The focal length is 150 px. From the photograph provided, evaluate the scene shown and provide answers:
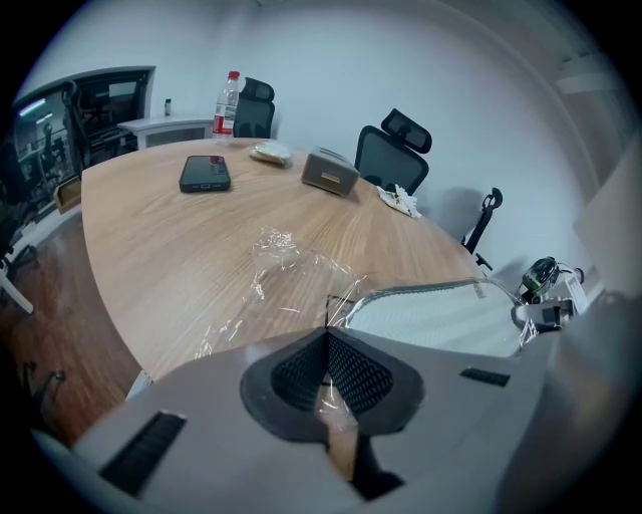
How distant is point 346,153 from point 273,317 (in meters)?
1.556

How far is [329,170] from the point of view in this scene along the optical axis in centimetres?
30.0

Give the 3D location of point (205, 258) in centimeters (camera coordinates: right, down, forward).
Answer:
(-10.4, 0.3, 11.3)

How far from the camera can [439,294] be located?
21.2cm

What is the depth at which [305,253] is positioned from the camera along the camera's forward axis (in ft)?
0.545

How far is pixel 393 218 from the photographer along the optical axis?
391mm

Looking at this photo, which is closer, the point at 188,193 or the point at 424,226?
the point at 188,193

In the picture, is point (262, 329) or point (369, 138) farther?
point (369, 138)

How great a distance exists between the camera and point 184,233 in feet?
0.392

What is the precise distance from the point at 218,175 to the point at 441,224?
5.782ft

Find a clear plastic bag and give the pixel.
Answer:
(291,271)

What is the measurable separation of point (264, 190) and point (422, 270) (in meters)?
0.313

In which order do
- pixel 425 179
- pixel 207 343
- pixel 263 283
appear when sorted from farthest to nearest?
pixel 425 179, pixel 263 283, pixel 207 343

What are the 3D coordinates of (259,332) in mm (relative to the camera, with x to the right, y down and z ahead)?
(-44, 53, 93)

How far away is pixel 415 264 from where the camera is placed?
0.252 meters

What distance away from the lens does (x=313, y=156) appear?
0.929 ft

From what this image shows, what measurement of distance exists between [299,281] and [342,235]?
11.4cm

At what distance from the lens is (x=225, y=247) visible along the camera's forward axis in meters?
0.130
